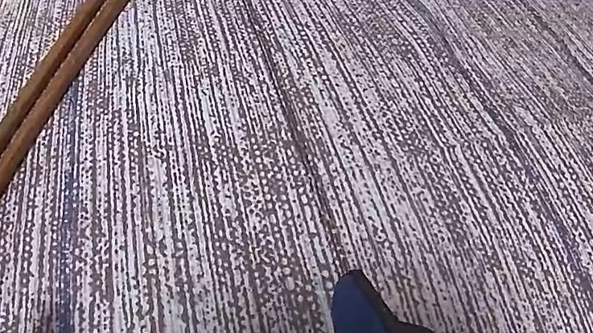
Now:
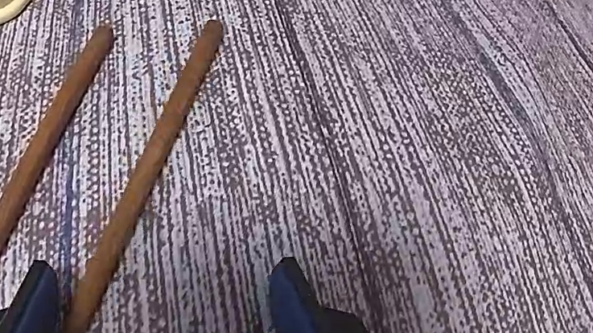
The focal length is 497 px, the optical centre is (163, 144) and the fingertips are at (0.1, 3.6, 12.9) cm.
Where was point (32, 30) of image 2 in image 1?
out of view
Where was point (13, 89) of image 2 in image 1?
[40, 26]
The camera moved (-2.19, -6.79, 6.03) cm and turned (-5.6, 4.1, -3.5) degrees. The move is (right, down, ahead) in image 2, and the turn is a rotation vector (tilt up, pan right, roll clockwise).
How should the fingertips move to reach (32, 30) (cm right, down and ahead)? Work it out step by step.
In image 1: out of view, so can't triangulate
Depth ~ 18.8 cm
Right of the camera ~ -5.2 cm
Down from the camera ~ -4.5 cm
From the fingertips = (right, down, depth) - fingertips = (-5.2, -4.5, 18.8) - (0.1, 3.6, 12.9) = (-5.3, -8.1, 5.9) cm
Would closing now pinch that exact spot? no
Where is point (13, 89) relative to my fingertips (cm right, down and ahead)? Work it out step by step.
In image 1: (40, 26)
Lens distortion: small
Without the rotation = (40, 26) rotated by (5.6, -4.1, 3.5) degrees = (7, -39)
Shift in y = -39 - 89 = -128 px
Pixels from centre = -39 - 144 = -183 px
Depth = (focal length * move down - pixels from centre * move ahead) / shift = (497 * (-6.79) - (-183) * 6.03) / (-128) = (-3374.63 - (-1103.49)) / (-128) = -2271.14 / (-128) = 17.7 cm
Right of the camera ~ -5.6 cm
Down from the camera ~ -2.0 cm
From the fingertips = (right, down, depth) - fingertips = (-5.6, -2.0, 17.7) - (0.1, 3.6, 12.9) = (-5.7, -5.6, 4.8) cm
Would closing now pinch that exact spot? no
